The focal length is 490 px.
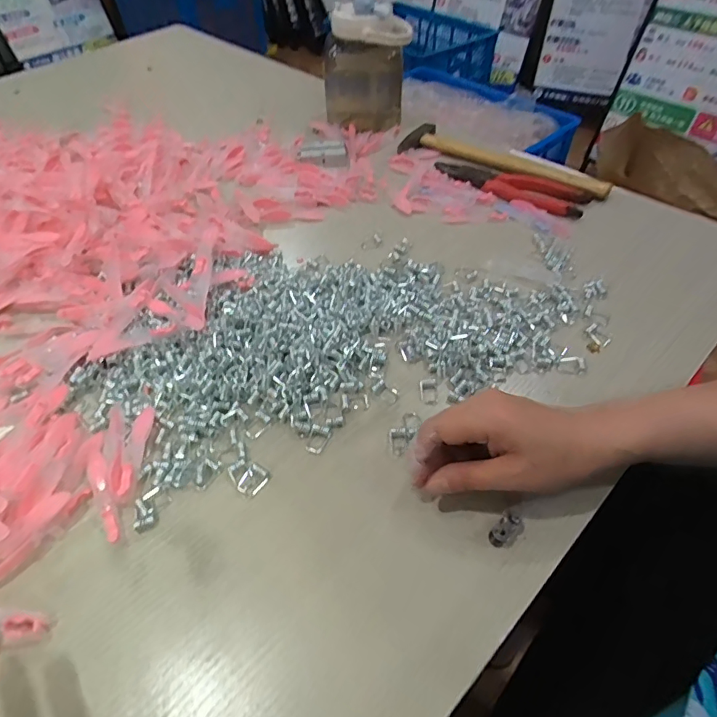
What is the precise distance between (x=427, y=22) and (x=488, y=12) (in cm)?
28.7

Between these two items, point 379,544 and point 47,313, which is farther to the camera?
point 47,313

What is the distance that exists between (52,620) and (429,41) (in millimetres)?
2770

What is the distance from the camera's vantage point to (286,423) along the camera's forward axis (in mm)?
390

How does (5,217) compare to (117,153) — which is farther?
(117,153)

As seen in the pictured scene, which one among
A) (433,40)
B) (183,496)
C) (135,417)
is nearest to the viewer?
(183,496)

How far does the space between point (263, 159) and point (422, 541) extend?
1.790ft

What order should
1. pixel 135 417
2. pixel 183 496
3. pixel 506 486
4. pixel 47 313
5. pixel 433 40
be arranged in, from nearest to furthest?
pixel 506 486 → pixel 183 496 → pixel 135 417 → pixel 47 313 → pixel 433 40

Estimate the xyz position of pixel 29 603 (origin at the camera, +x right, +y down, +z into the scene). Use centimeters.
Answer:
(-21.0, 15.6, 31.4)

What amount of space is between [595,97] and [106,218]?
88.97 inches

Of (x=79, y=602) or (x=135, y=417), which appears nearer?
(x=79, y=602)

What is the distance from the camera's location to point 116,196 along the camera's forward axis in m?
0.596

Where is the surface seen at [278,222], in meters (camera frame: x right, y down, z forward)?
(-0.093, -0.157, 0.570)

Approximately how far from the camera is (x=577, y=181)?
1.906 ft

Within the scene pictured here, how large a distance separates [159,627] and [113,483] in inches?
4.12

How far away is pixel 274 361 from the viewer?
1.379 feet

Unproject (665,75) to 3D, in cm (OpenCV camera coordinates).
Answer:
(100.9, -93.0, 161.6)

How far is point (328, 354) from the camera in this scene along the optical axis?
42.4cm

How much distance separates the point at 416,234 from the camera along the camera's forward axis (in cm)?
54.7

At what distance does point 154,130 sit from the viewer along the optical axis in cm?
73.4

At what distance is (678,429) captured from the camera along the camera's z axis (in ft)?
1.031

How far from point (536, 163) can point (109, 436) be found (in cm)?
56.5

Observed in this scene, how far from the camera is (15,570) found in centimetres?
32.7
